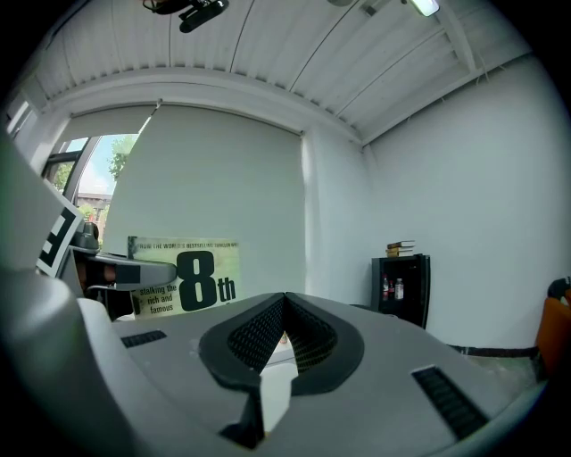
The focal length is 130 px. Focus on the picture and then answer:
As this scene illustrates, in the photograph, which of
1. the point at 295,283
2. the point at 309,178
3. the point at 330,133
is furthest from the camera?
the point at 330,133

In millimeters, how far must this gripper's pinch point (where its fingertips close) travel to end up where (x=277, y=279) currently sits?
1055

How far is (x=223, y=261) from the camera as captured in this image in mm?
192

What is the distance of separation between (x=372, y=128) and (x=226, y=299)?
2515mm

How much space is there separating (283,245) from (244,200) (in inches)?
20.11

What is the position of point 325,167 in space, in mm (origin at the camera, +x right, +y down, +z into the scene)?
(412, -637, 1320)

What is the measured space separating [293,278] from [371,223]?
3.911 feet

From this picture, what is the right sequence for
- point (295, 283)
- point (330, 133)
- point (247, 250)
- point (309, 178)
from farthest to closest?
point (330, 133)
point (309, 178)
point (295, 283)
point (247, 250)

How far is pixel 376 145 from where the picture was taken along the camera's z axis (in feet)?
5.50

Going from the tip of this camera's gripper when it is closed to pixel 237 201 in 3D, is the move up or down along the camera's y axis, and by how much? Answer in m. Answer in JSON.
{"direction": "up", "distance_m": 0.276}

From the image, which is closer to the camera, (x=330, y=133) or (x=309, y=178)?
(x=309, y=178)

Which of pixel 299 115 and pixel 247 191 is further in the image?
pixel 299 115

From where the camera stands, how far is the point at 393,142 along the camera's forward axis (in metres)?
1.44

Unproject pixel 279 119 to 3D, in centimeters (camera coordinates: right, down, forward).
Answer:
(-7.6, -130.9, 136.6)

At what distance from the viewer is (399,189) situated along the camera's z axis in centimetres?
141.1

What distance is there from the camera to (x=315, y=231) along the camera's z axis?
3.893 feet

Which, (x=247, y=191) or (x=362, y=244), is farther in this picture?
(x=362, y=244)

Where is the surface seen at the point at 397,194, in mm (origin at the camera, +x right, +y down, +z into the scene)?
(1445, -438, 1432)

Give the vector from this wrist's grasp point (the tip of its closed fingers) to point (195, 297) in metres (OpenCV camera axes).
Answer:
(-0.114, 0.041, 0.043)

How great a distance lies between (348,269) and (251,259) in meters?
0.91

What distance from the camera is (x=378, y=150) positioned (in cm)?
165.7

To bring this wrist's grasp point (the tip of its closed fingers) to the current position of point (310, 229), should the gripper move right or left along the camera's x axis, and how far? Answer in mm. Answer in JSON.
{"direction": "right", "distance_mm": 231}

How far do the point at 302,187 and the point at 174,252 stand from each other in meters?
1.40

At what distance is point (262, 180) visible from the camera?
121.9 centimetres

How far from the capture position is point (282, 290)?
1.09m

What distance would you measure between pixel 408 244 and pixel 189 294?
142.3 cm

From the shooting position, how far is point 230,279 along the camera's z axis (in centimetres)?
19.9
